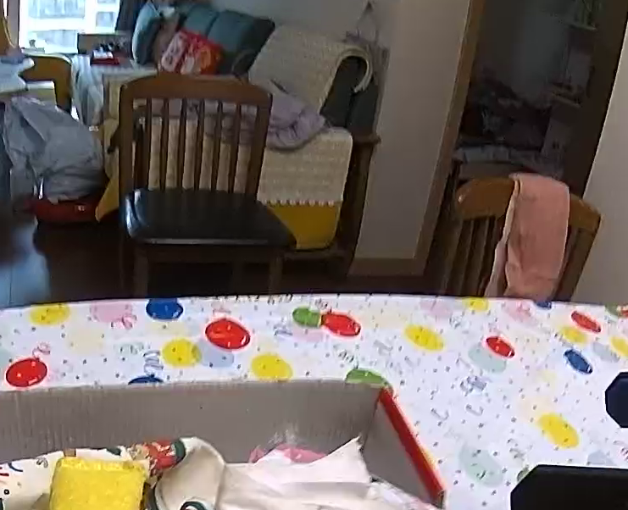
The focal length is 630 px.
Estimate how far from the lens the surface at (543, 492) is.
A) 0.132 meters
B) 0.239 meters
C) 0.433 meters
A
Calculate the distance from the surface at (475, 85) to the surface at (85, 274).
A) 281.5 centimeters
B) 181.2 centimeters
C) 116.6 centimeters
A
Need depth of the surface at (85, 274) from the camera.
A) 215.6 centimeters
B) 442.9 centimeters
A
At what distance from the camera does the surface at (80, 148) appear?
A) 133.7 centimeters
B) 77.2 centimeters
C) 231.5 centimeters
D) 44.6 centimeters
C
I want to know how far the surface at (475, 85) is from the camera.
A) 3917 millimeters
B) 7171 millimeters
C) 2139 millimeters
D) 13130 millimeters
A
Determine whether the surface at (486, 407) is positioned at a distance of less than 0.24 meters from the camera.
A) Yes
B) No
B
